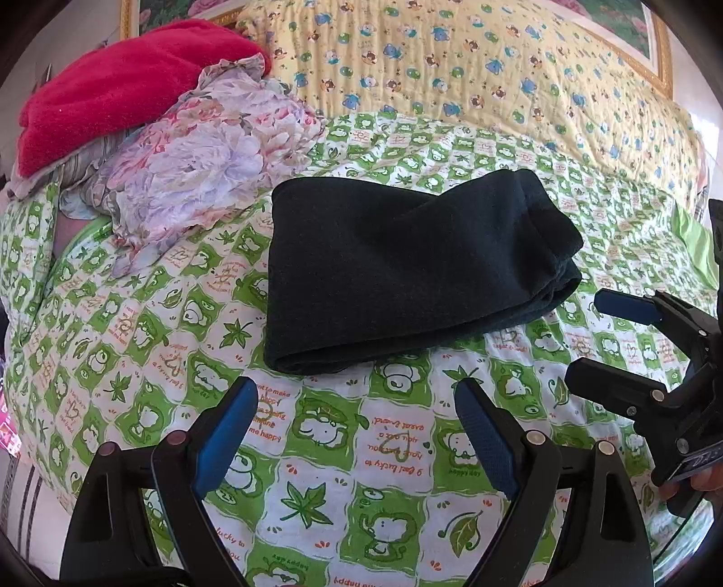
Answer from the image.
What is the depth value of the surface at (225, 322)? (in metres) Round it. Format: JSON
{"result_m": 0.20}
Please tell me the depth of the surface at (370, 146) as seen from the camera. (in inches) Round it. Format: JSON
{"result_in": 17}
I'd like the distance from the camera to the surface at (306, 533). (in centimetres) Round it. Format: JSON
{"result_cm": 10}
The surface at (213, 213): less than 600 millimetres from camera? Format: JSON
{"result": true}
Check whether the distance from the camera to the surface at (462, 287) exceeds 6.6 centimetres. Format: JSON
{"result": true}
